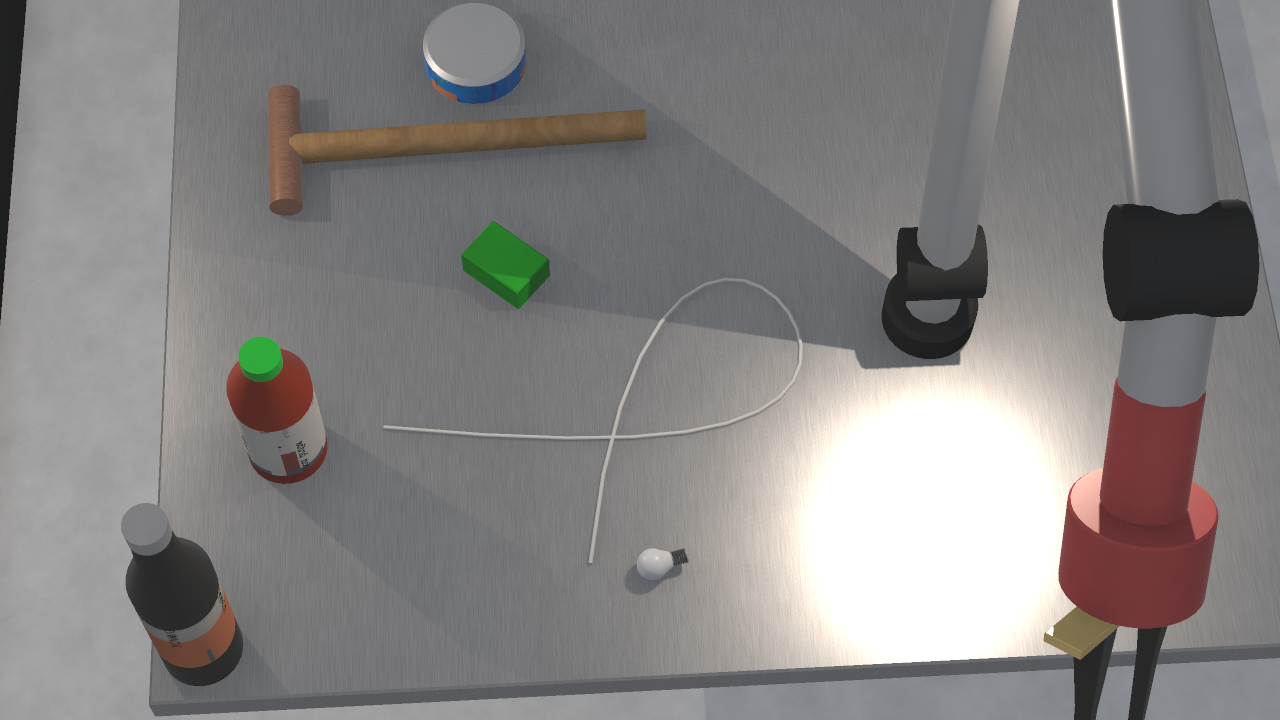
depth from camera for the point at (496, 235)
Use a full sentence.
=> Judging by eye, the point at (496, 235) is 1.80 m from the camera.
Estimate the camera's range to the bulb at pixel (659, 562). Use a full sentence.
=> Relative to the camera, the bulb at pixel (659, 562) sits at a depth of 1.68 m.
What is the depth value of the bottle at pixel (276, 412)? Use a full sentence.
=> From where the picture was taken, the bottle at pixel (276, 412) is about 1.63 m away.
